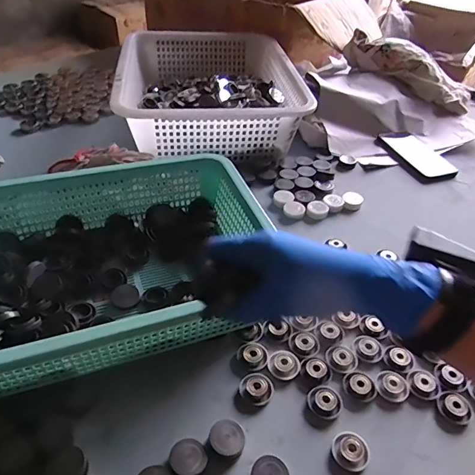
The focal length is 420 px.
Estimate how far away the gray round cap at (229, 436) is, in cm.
38.6
